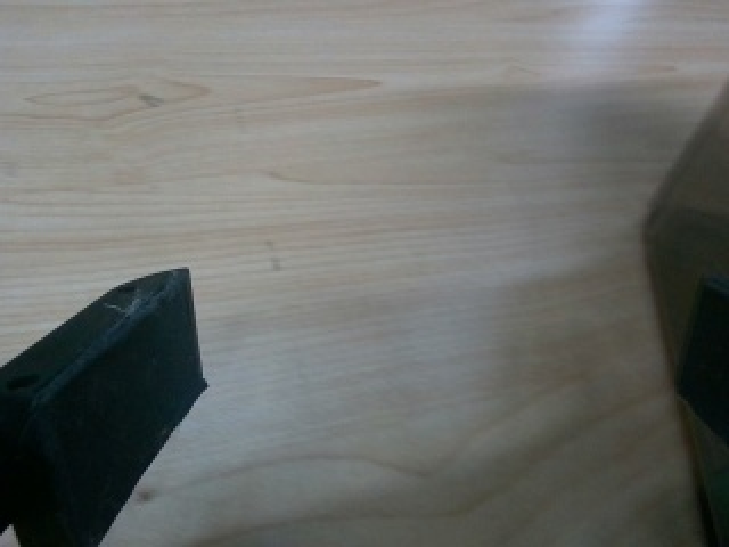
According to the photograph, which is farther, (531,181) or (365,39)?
(365,39)

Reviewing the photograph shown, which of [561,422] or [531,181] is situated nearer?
[561,422]

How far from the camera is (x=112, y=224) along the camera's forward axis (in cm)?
15.6

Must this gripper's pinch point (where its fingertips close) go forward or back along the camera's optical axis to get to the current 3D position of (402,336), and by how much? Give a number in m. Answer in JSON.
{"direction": "forward", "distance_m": 0.033}

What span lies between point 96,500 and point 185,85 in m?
0.17

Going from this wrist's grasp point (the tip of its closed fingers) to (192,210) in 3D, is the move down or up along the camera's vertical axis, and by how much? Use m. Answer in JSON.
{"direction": "up", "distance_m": 0.028}

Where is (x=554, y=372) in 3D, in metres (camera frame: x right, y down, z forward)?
(0.057, 0.030, 0.145)

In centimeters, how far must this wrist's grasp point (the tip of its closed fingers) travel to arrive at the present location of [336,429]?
4.3

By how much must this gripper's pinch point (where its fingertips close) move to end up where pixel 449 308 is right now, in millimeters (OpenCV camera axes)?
(11, 3, 41)

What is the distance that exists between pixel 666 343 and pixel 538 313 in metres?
0.04

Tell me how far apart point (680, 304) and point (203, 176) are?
6.64 inches

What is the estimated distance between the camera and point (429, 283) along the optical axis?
0.16 metres

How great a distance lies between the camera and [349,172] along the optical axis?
0.18 m

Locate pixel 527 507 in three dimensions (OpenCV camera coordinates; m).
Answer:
(0.041, 0.059, 0.122)

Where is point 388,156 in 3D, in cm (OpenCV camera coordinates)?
(1.0, -4.5, 19.1)

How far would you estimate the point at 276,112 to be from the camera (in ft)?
0.65

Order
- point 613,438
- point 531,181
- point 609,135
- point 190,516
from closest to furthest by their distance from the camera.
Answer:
point 190,516 < point 613,438 < point 531,181 < point 609,135

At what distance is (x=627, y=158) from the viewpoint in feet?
0.69

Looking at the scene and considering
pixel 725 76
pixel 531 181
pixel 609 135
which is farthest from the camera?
pixel 725 76

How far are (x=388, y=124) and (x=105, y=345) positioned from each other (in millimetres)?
158

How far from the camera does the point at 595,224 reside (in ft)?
0.60

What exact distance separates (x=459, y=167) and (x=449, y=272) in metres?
0.05

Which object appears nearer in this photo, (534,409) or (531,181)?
(534,409)

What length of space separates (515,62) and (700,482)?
200 millimetres

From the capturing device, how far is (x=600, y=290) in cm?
16.6

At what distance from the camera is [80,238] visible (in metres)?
0.15

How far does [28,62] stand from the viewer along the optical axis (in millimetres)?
196
